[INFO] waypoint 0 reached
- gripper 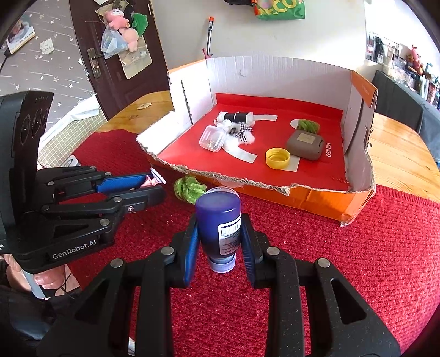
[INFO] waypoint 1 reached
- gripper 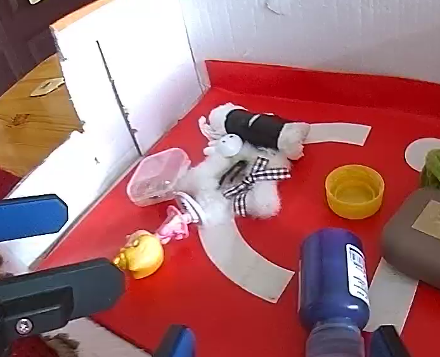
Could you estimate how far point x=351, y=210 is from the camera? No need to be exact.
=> Its depth is about 18 centimeters.
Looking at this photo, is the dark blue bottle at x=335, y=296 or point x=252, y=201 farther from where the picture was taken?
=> The farther one is point x=252, y=201.
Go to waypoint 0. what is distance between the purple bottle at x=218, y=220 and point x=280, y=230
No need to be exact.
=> 9 centimeters
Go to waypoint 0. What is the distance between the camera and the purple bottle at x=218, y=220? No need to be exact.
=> Estimated at 9 centimeters.
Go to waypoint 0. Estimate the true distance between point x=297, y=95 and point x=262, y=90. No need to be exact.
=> Around 7 centimeters.
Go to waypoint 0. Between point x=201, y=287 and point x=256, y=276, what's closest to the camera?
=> Point x=256, y=276, I think.
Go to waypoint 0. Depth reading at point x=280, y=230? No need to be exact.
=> I'd estimate 15 centimeters.
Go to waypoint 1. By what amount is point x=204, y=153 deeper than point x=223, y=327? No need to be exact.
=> 8 centimeters farther.
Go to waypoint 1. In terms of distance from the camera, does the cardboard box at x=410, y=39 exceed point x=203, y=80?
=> No
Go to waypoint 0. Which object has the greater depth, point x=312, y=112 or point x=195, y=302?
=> That's point x=312, y=112.
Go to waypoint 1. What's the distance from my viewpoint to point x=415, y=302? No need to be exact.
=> Estimated at 14 centimeters.
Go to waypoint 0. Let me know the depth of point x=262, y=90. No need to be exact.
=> Estimated at 28 centimeters.
